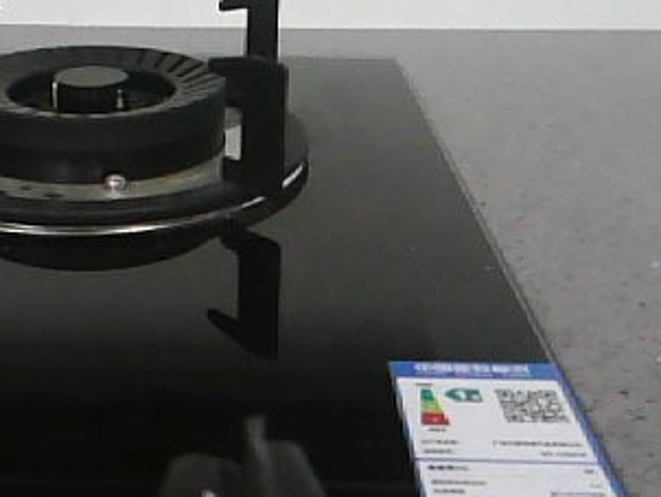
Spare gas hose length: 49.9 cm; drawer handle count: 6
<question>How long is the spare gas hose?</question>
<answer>The spare gas hose is 49.9 cm long.</answer>
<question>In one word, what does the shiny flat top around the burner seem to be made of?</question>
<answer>Glass</answer>
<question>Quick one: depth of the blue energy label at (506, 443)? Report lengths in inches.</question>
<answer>10.6</answer>
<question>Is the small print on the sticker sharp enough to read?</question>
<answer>No, it's too blurry</answer>
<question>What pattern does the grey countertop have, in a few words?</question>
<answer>Small scattered speckles</answer>
